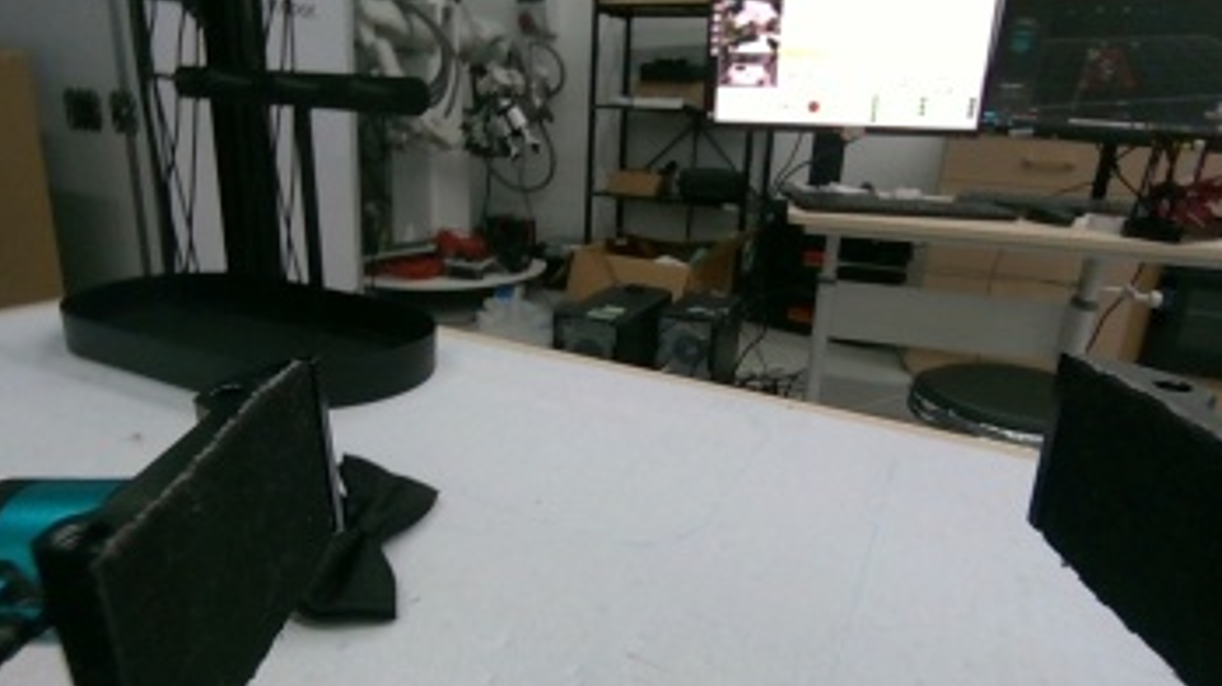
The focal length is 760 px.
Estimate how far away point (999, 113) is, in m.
1.755
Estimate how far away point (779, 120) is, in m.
1.790
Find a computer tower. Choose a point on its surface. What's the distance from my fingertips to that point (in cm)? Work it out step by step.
Where the fingertips would meet: at (662, 400), depth ≈ 11.2 cm
Computer tower: at (603, 327), depth ≈ 179.0 cm
Ahead = object depth − fingertip depth = 179.0 − 11.2 = 167.8 cm
Right of the fingertips ≈ -0.5 cm
Down from the fingertips ≈ -7.3 cm
Total distance = √(ahead² + right² + down²) = √(167.8² + (-0.5)² + (-7.3)²) = 168.0 cm
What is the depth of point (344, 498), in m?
0.329
